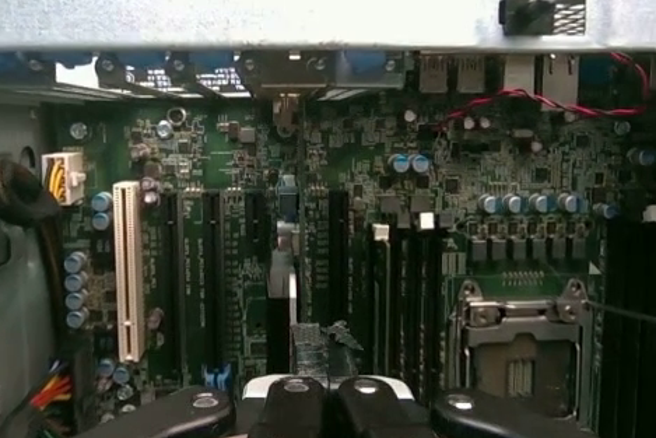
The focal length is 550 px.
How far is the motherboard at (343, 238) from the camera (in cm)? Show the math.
True size ≈ 27.2 cm
Edges: (65, 236), (604, 240)
Apparent size = sqrt((604 - 65)^2 + (240 - 236)^2) = 539 px
Depth = focal length * true size / apparent size = 550 * 27.2 / 539 = 27.8 cm
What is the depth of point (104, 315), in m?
0.27
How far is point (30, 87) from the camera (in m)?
0.16
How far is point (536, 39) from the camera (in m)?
0.12
